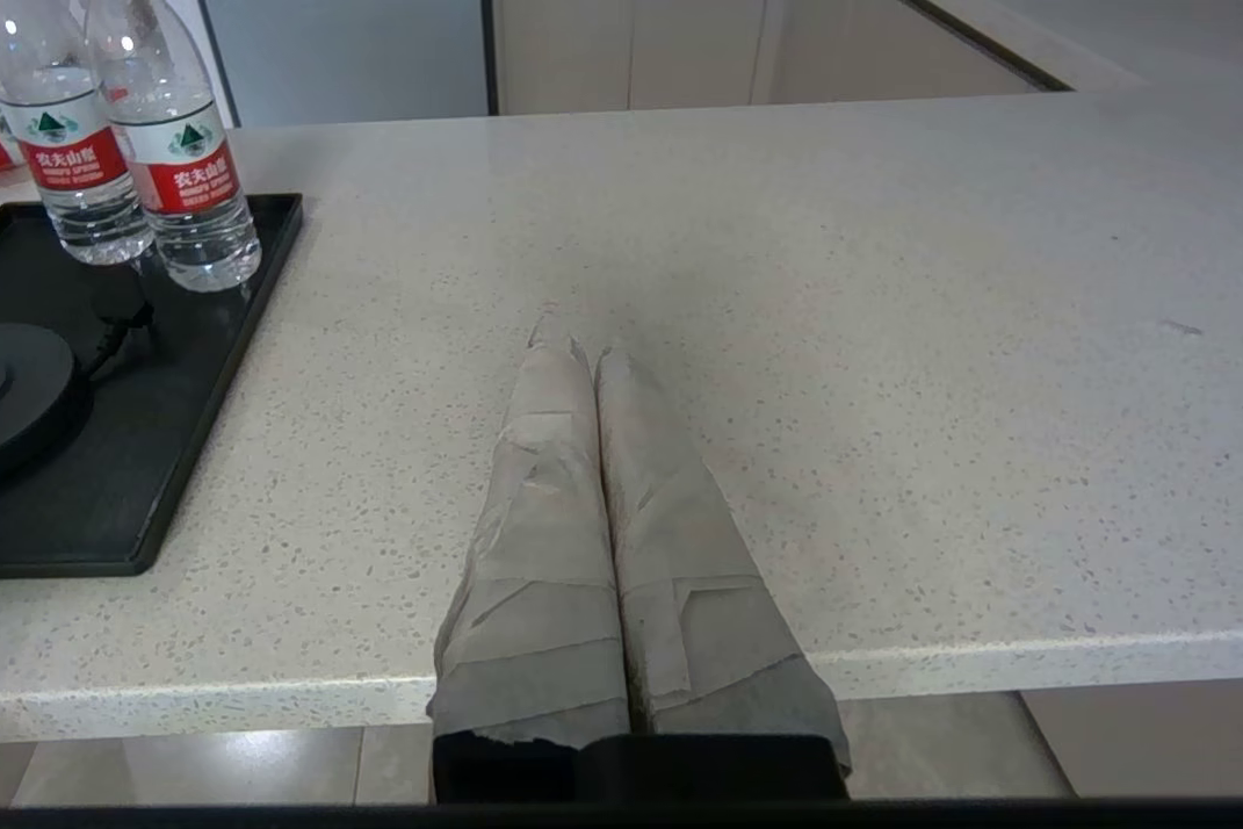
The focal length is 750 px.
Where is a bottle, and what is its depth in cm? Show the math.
Location: (154, 88)
Opposite edges: (126, 156), (220, 122)
Size in the image = √((220 - 126)² + (156 - 122)²) = 100 px
Actual size ≈ 6.1 cm
Distance from the camera = focal length · actual size / size in the image = 750 · 6.1 / 100 = 45.8 cm
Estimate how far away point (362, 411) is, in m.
0.402
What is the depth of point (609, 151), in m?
0.616
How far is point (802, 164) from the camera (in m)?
0.584
